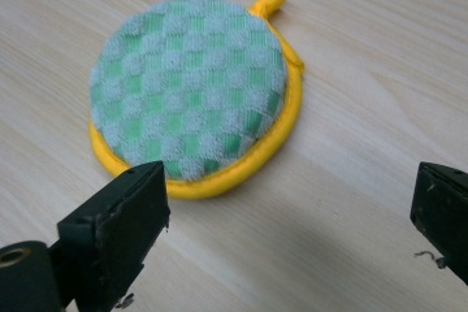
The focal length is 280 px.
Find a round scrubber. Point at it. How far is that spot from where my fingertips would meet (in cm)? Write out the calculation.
Where the fingertips would meet: at (287, 172), depth: about 11.2 cm
Round scrubber: at (195, 85), depth: about 14.3 cm
Ahead = object depth - fingertip depth = 14.3 - 11.2 = 3.1 cm
Right of the fingertips: about -4.4 cm
Down from the fingertips: about -4.2 cm
Distance = sqrt(ahead^2 + right^2 + down^2) = sqrt(3.1^2 + (-4.4)^2 + (-4.2)^2) = 6.8 cm
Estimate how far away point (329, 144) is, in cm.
16.4
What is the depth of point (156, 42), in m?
0.15
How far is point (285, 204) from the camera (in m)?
0.15
